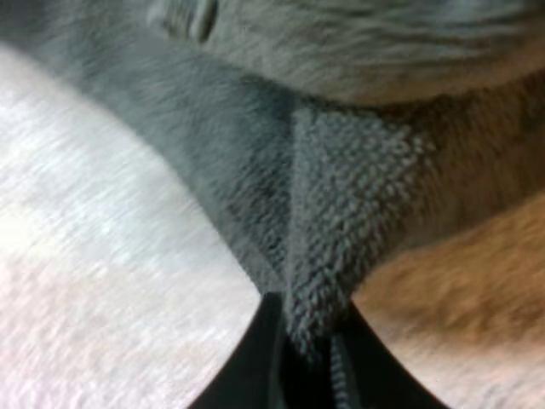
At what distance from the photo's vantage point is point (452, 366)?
153 mm

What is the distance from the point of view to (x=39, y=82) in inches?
6.60

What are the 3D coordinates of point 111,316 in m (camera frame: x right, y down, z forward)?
(-0.059, 0.037, 0.184)

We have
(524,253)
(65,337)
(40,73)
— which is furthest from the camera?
(65,337)

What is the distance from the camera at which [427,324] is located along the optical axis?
0.151m

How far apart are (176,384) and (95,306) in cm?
4.0

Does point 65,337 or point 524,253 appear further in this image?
point 65,337

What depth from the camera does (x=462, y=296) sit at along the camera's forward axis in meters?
0.146

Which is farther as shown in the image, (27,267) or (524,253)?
(27,267)

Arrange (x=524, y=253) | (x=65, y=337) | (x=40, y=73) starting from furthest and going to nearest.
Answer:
(x=65, y=337)
(x=40, y=73)
(x=524, y=253)

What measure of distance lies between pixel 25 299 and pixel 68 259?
0.027 meters

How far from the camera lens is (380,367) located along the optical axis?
68 mm

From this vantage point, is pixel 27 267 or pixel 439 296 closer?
pixel 439 296

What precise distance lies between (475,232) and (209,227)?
79 millimetres

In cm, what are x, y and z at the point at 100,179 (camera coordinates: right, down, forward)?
(-5.8, -1.1, 17.1)

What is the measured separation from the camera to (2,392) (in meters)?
0.208

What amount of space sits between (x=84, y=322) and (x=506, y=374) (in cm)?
14.0

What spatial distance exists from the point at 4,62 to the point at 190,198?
0.074 meters

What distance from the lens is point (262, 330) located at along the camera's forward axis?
0.255 ft

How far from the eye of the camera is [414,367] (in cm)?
15.6

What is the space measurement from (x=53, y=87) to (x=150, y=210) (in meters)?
0.049

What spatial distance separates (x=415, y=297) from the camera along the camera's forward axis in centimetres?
14.8

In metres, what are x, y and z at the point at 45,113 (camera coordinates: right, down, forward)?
(-0.076, -0.032, 0.171)
